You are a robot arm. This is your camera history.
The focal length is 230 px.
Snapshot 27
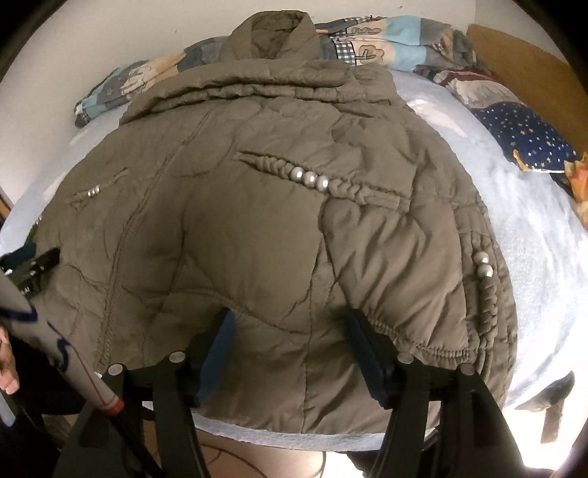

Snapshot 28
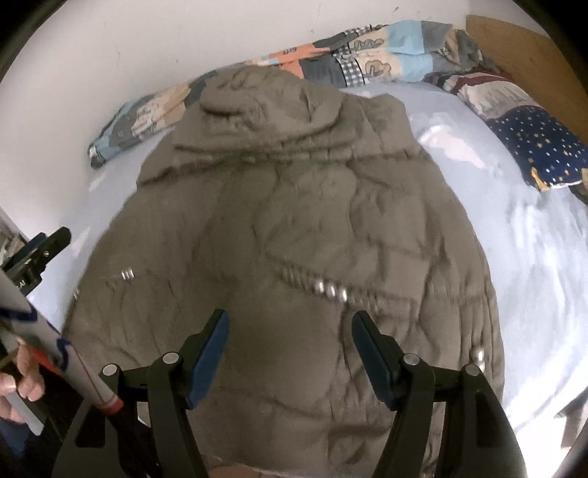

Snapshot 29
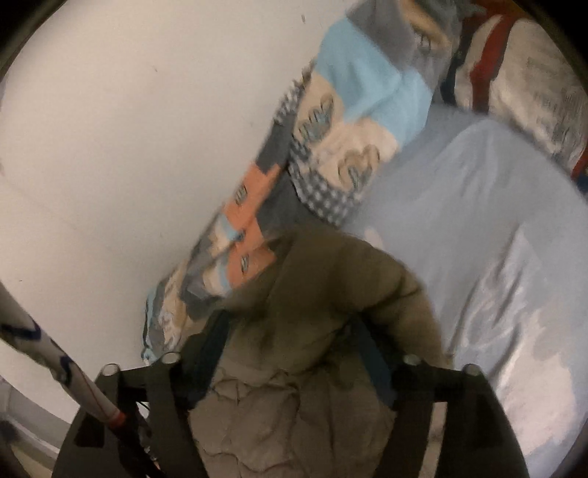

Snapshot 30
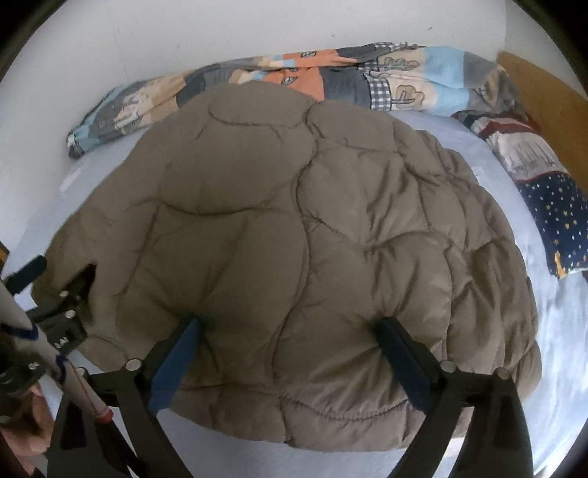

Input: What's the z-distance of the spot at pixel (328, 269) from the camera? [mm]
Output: 110
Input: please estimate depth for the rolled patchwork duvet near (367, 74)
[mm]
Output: 443
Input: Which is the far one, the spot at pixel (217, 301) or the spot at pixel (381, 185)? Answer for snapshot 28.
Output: spot at pixel (381, 185)
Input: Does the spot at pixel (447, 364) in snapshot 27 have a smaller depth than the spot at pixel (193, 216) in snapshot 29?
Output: Yes
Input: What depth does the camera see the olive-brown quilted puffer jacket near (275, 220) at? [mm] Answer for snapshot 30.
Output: 121
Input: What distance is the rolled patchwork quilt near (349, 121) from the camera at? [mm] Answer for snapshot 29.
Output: 315
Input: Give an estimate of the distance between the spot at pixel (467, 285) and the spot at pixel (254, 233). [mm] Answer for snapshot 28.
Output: 199
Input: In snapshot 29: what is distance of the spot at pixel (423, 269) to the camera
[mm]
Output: 251
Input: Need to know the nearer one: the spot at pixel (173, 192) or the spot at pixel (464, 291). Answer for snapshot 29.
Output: spot at pixel (464, 291)
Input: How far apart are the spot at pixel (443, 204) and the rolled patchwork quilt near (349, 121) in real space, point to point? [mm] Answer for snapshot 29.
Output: 197
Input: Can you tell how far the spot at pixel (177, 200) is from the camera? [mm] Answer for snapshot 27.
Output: 154
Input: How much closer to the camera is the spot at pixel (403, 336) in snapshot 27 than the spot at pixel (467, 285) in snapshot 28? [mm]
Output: 36
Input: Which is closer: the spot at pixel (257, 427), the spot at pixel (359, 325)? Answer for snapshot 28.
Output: spot at pixel (359, 325)
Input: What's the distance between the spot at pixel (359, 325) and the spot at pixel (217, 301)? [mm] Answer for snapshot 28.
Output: 134
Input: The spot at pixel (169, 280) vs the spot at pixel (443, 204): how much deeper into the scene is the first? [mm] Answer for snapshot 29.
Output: 717
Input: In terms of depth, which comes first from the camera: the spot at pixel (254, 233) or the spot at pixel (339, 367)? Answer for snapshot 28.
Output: spot at pixel (339, 367)
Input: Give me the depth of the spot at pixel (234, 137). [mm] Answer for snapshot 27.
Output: 189
